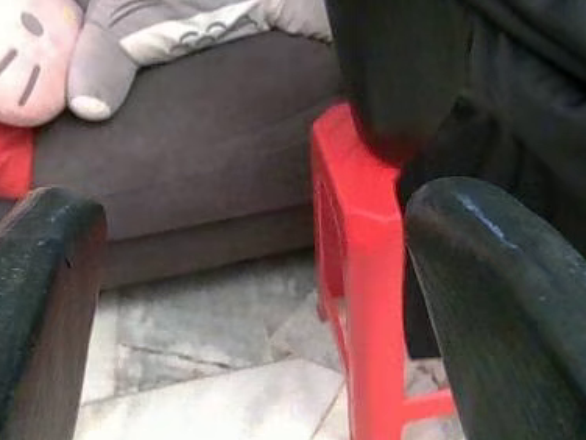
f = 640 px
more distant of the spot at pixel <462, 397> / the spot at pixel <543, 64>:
spot at pixel <543, 64>
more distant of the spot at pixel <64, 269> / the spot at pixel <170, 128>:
spot at pixel <170, 128>
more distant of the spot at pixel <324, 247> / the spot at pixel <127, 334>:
spot at pixel <127, 334>
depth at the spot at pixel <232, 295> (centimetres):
120
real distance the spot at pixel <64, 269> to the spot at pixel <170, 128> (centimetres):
89
